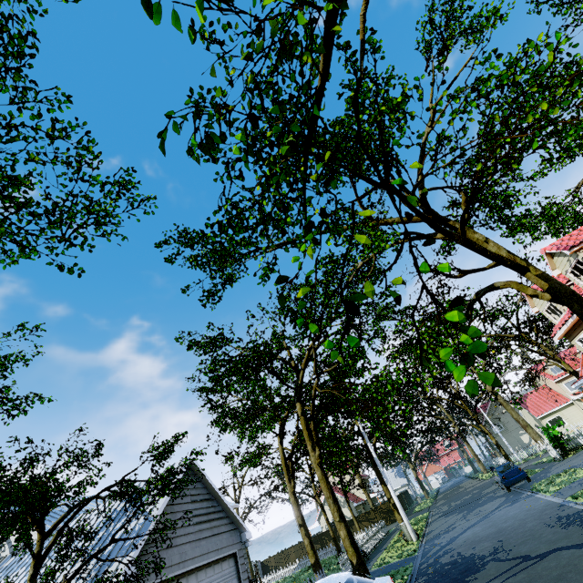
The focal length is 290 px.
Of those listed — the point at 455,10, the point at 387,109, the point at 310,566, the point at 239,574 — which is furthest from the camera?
the point at 310,566

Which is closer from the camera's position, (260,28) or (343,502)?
(260,28)

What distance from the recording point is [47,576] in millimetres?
8383

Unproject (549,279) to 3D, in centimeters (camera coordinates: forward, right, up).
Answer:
(846, 750, 36)

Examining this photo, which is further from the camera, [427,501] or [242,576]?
[427,501]

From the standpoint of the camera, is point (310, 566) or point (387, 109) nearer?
point (387, 109)

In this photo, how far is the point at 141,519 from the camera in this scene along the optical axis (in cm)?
1020

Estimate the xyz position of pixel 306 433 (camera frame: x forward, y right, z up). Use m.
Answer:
(14.69, 0.76, -7.14)

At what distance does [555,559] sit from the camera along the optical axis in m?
7.54

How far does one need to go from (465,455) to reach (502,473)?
46379mm

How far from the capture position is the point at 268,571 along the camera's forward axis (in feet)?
133

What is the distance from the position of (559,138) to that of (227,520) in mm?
18522

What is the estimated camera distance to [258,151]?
3.03 meters

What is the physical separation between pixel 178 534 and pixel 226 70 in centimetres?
1440

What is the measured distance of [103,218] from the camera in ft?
27.2

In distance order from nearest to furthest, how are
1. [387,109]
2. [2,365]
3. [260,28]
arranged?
[260,28] → [387,109] → [2,365]

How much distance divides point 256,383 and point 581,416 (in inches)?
2021

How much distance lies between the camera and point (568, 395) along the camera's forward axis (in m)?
41.7

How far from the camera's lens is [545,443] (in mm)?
37875

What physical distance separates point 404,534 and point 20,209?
26.0m

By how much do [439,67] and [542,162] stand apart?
185 inches

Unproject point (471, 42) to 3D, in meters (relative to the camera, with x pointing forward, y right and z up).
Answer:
(11.16, 6.89, 9.54)

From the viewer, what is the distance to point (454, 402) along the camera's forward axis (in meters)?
29.7
